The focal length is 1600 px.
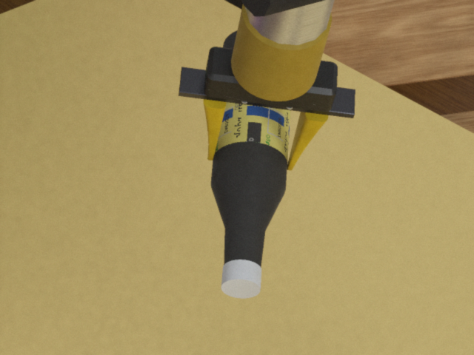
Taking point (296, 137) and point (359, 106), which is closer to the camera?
point (296, 137)

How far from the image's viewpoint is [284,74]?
1.132 metres

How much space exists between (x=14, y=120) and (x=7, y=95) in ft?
0.187

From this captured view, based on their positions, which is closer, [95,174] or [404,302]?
[404,302]

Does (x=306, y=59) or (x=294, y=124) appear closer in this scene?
(x=306, y=59)

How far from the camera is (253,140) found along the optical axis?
49.71 inches

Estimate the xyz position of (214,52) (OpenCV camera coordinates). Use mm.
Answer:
(-17, -92, 1180)

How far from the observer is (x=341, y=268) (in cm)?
150.0

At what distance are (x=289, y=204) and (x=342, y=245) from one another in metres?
0.087

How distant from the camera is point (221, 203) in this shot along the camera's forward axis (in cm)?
125.5

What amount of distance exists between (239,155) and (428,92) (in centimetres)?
205.4

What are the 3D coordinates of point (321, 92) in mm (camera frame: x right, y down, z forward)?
(62, -63, 1176)

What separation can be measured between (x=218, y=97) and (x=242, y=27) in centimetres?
8.2

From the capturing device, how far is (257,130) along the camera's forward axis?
1268 millimetres

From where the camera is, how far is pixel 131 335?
1.434m

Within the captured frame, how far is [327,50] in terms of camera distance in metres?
2.214

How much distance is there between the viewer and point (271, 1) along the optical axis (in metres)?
1.032
